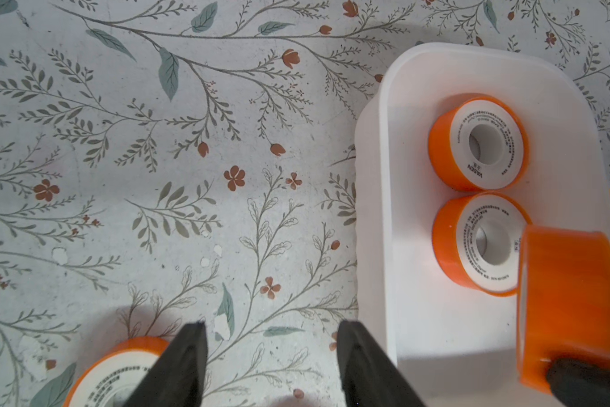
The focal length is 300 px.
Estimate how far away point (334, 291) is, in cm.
22.4
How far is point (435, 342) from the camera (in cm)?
22.1
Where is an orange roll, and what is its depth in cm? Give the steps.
Pixel: (477, 138)
Opposite edges: (436, 173), (521, 123)
Span in the image = √((521 − 436)² + (173 − 123)²) = 99 px
Physical span ≈ 7.6 cm
Distance = focal length × physical span ÷ span in the image = 300 × 7.6 ÷ 99 = 23.0 cm
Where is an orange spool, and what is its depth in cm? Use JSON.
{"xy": [570, 294], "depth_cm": 12.0}
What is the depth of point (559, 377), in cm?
11.7
